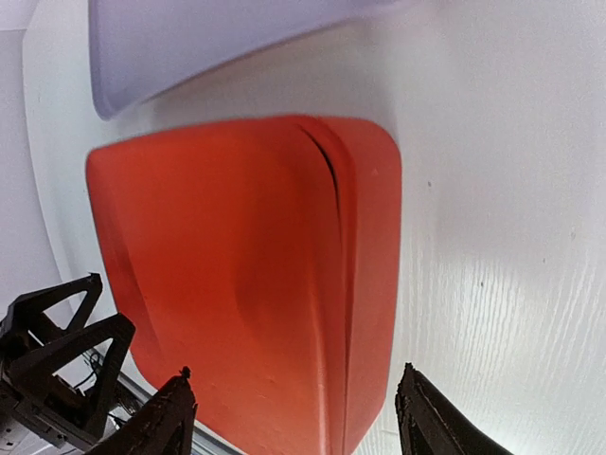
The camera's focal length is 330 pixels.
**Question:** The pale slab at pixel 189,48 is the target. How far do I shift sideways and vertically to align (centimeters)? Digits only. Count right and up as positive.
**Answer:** (-6.6, 11.1)

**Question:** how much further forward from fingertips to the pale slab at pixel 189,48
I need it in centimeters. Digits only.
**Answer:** 15.2

